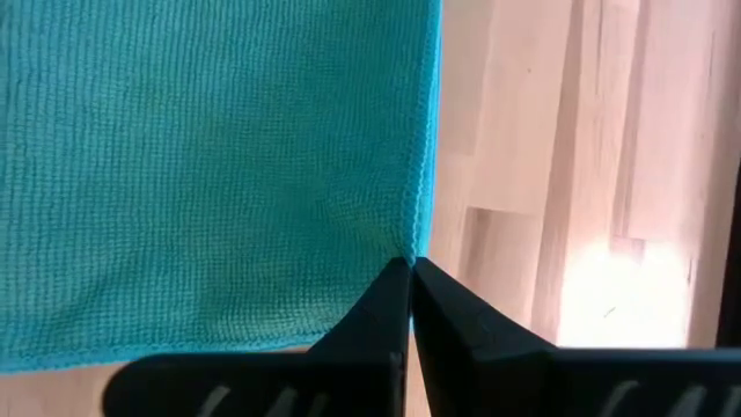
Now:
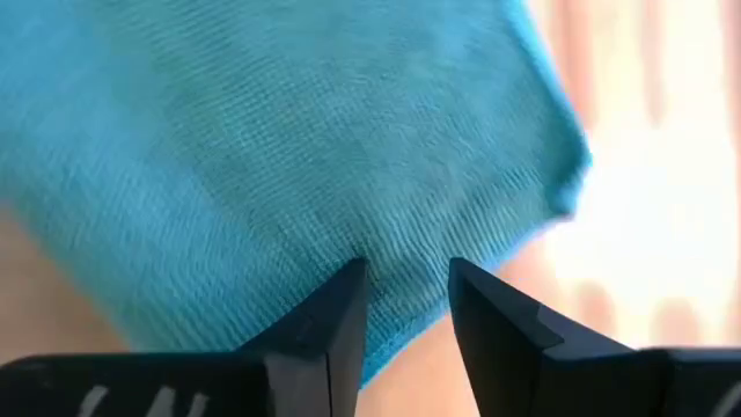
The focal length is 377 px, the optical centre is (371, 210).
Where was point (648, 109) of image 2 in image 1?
[615, 203]
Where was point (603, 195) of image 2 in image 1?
[566, 255]
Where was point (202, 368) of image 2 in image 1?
on the gripper
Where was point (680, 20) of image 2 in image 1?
[652, 145]
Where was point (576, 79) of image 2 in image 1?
[562, 165]
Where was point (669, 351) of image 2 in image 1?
on the gripper
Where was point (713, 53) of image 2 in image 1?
[675, 177]
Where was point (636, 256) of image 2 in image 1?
[583, 312]
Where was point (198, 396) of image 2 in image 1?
on the gripper
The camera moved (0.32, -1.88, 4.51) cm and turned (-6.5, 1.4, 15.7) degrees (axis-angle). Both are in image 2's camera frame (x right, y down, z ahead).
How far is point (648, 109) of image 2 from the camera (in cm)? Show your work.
Same point in image 1: (615, 203)
Lens distortion: small
With the camera's turn undone = (615, 203) rotated by (6.5, -1.4, -15.7) degrees = (590, 96)
Parallax in x = 590 - 648 = -58 px
Pixels from centre = 590 - 371 = 219 px
Depth = (focal length × move right - pixels from centre × move ahead) / parallax = (377 × 0.32 - 219 × 4.51) / (-58) = (120.64 - 987.69) / (-58) = -867.05 / (-58) = 14.9 cm
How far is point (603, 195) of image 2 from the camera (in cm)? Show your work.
Same point in image 1: (566, 255)
Lens distortion: small
With the camera's turn undone = (566, 255) rotated by (6.5, -1.4, -15.7) degrees = (554, 160)
Parallax in x = 554 - 603 = -49 px
Pixels from centre = 554 - 371 = 183 px
Depth = (focal length × move right - pixels from centre × move ahead) / parallax = (377 × 0.32 - 183 × 4.51) / (-49) = (120.64 - 825.33) / (-49) = -704.69 / (-49) = 14.4 cm
